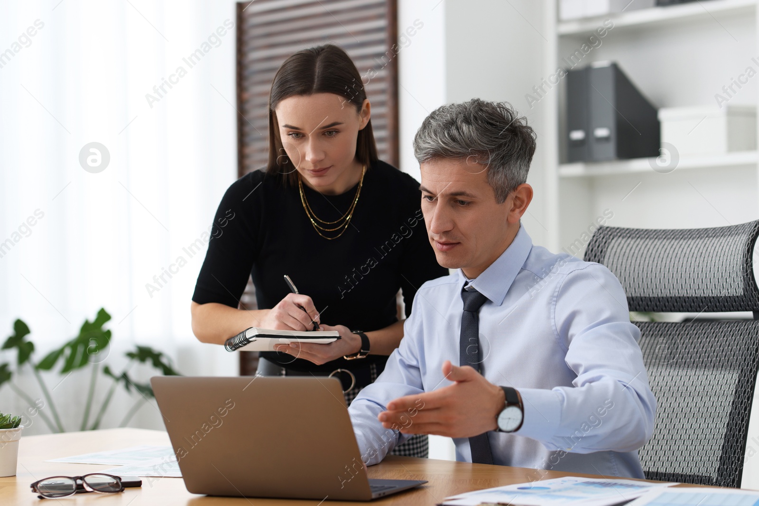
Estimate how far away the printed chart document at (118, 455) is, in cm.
342.9
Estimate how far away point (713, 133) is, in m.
4.563
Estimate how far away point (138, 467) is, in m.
3.297
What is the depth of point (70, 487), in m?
3.154
